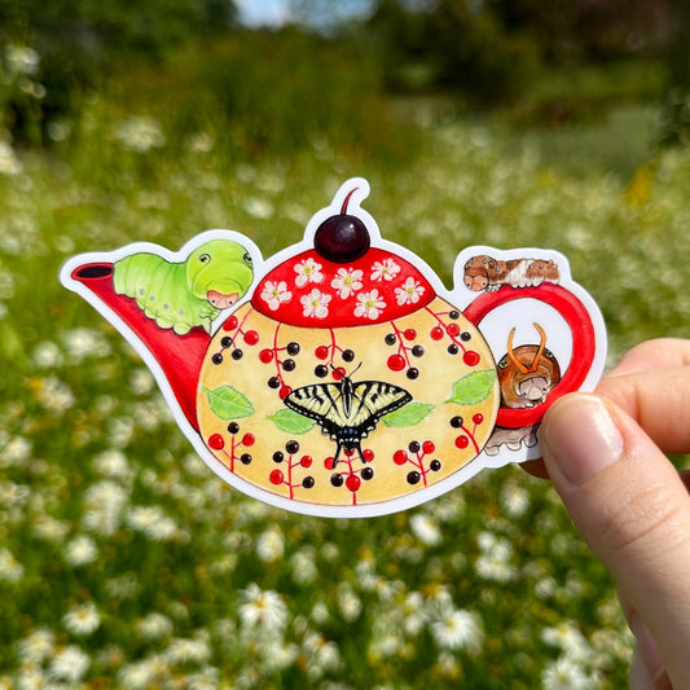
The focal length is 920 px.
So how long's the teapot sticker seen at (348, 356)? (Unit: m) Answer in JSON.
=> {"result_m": 0.099}
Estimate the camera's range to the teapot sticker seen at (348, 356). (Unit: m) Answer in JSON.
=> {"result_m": 0.167}
